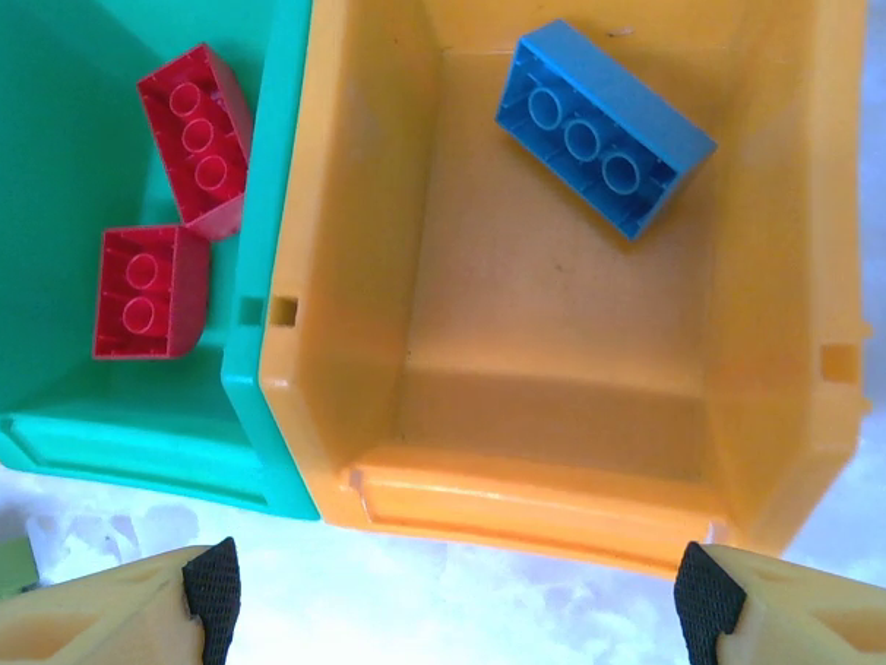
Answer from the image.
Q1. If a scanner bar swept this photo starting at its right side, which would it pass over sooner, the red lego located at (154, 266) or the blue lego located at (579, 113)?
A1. the blue lego

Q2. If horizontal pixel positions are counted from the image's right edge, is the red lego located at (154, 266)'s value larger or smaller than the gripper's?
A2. larger

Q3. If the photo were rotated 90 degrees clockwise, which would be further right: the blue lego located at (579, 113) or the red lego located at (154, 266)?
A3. the blue lego

